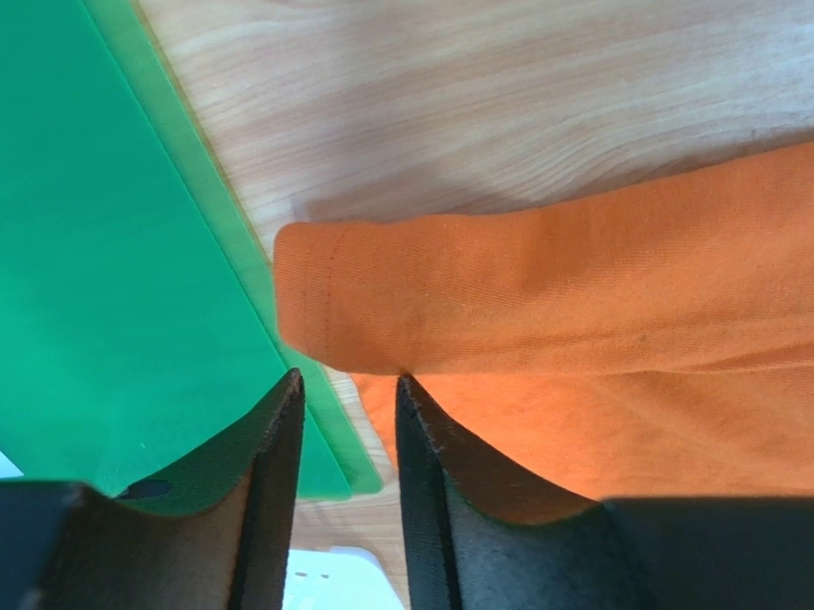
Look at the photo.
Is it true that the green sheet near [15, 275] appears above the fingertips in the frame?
yes

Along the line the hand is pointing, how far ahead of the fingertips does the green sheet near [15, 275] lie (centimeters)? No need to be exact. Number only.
6

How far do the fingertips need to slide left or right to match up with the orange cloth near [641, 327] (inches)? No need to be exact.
right: 3

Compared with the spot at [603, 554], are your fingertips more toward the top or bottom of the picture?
top

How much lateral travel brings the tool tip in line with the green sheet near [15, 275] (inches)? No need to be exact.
left: 5

